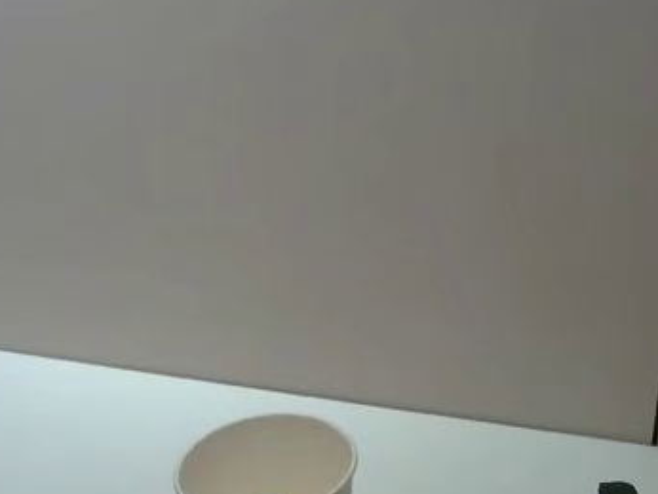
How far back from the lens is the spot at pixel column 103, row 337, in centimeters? About 73.8 cm.
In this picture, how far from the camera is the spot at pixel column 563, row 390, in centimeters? About 57.3 cm.
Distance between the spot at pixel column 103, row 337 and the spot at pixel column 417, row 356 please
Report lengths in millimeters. About 311 mm.
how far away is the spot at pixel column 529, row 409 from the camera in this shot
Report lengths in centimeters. About 59.0 cm.
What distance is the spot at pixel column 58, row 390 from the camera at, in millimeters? About 700 mm.
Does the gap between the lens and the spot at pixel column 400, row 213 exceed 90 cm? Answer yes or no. No.
